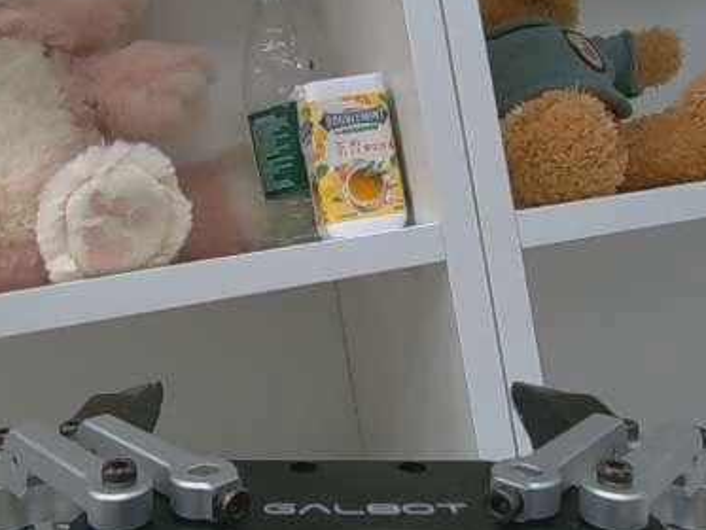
Measure the point at x=625, y=61 to the point at x=292, y=354, straight line.
A) 32.5 centimeters B) 65.0 centimeters C) 129.8 centimeters D) 259.5 centimeters
A
Measure the point at x=457, y=36 to the point at x=4, y=169, straight line.
A) 24.2 centimeters B) 16.9 centimeters C) 11.8 centimeters D) 8.2 centimeters
A
Measure the point at x=163, y=260 to the point at x=661, y=400, straight line.
A) 21.2 centimeters B) 47.4 centimeters C) 31.7 centimeters
B
Estimate the distance from the camera to the point at x=457, y=36.
A) 34.7 centimeters B) 57.3 centimeters C) 94.7 centimeters
A
does the point at x=366, y=180 sit closer to the lens than the point at x=292, y=354 does
A) Yes B) No
A
Give the depth of the point at x=661, y=400 relative to the camera.
A) 18.6 centimeters B) 120.6 centimeters C) 34.6 centimeters D) 64.6 centimeters
D
